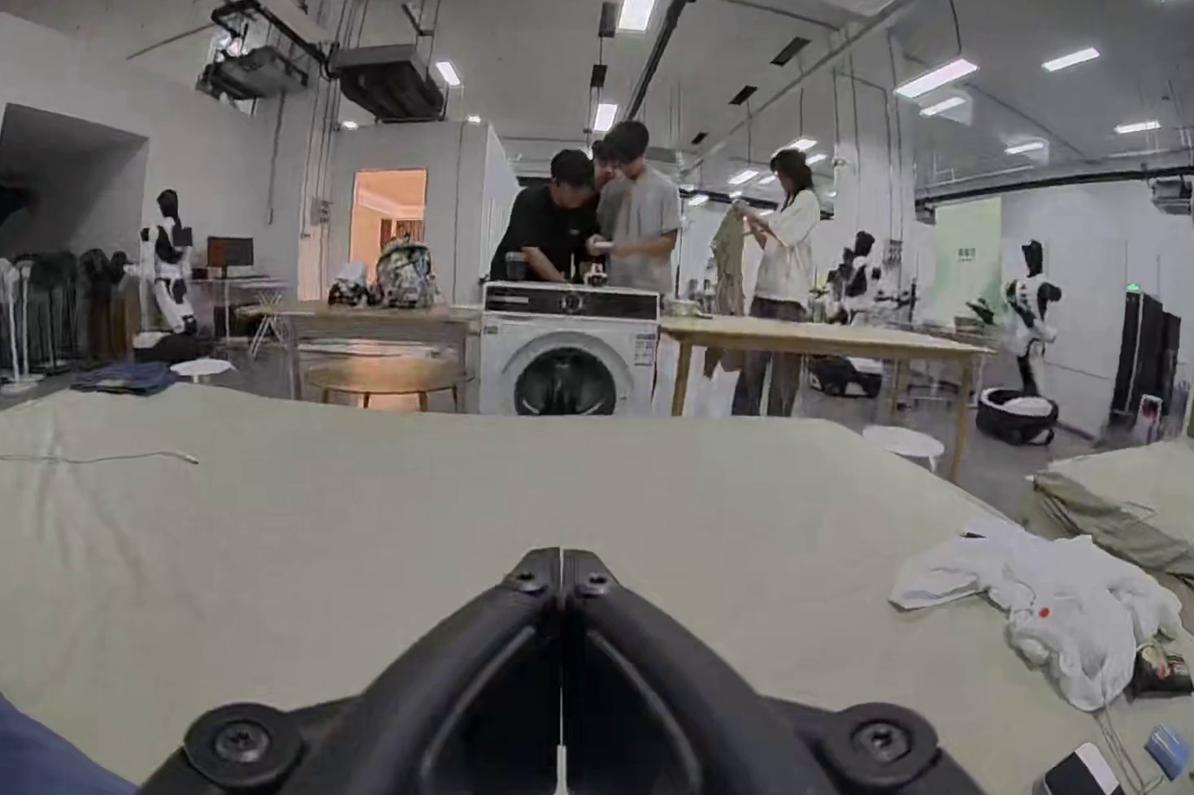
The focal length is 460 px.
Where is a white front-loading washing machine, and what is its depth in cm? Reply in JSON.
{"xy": [557, 348], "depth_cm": 151.3}
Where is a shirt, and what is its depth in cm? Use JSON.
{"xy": [649, 209], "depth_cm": 204.5}
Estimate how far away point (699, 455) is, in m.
0.811
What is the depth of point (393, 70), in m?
4.564
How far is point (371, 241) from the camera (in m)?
6.613
